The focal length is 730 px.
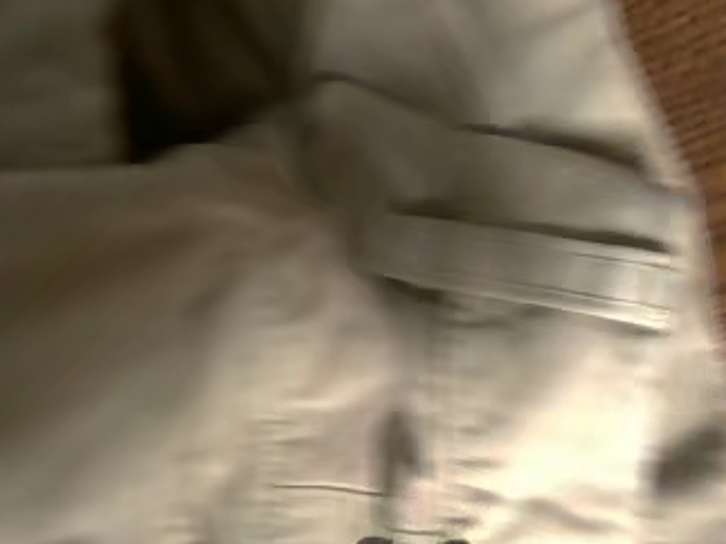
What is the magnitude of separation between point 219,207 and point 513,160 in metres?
0.068

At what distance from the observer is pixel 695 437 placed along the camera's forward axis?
0.510ft

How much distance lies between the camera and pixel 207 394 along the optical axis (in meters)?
0.177

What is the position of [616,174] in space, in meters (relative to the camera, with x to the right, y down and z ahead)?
(0.052, -0.020, 0.147)

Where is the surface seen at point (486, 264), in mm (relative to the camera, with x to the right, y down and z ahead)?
(27, -2, 158)

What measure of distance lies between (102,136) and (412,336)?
0.292 ft

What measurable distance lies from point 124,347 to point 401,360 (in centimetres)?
6.8

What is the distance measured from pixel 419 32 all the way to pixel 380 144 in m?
0.025

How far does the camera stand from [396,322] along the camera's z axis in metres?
0.168

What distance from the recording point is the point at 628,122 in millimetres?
145

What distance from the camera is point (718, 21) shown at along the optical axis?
0.136 meters

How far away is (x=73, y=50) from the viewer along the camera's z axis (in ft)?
0.587

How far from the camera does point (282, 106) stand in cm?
17.2

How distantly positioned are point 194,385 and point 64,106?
0.074 meters

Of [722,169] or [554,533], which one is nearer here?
[722,169]

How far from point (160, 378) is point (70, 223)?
4.3cm

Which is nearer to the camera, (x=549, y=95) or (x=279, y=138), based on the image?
(x=549, y=95)

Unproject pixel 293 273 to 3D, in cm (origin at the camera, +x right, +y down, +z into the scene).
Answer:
(-1.6, 0.0, 17.2)

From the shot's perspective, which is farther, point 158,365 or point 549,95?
point 158,365

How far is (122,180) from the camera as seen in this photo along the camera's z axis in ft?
0.585

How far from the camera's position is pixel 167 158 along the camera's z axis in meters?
0.178
